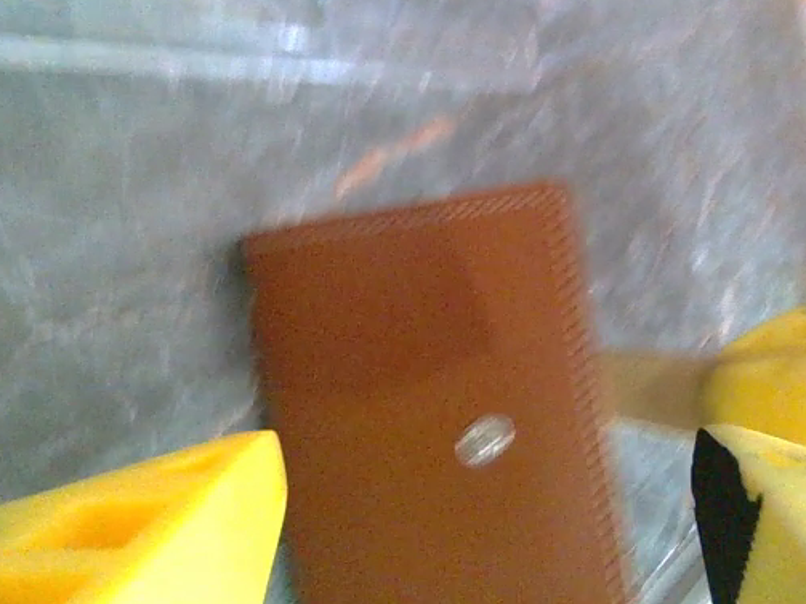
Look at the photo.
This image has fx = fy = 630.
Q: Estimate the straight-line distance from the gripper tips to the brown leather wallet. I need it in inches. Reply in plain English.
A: roughly 1.8 in
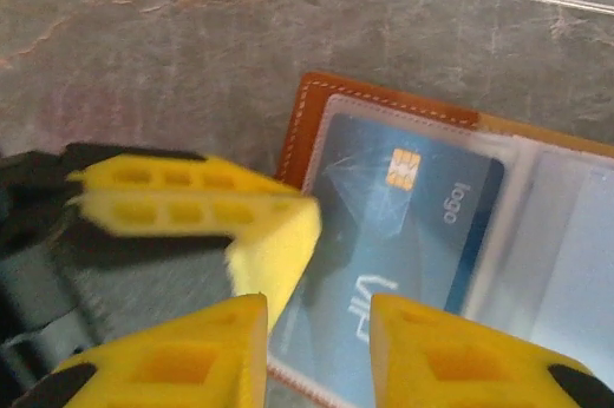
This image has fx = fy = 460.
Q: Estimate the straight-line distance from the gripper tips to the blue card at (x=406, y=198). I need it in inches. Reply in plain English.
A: roughly 2.1 in
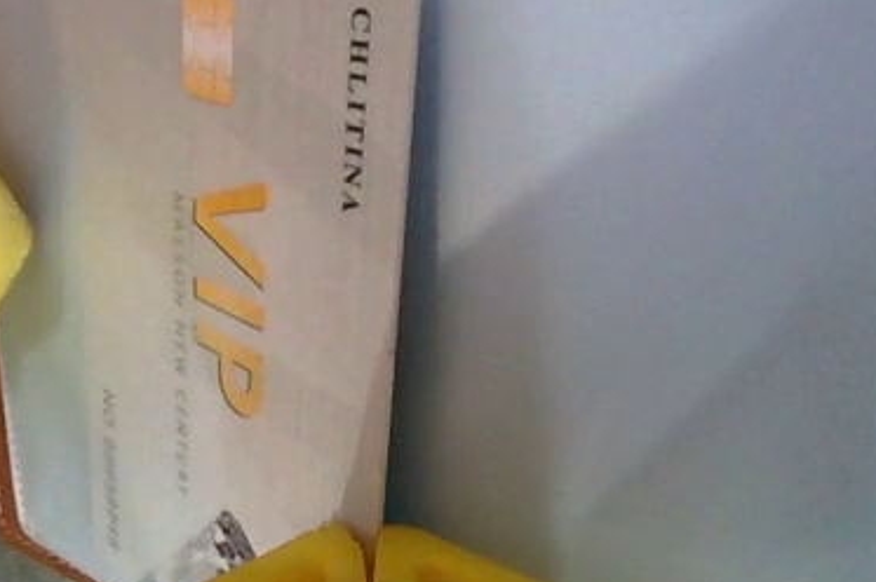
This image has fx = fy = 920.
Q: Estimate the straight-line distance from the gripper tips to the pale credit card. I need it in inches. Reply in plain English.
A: roughly 2.1 in
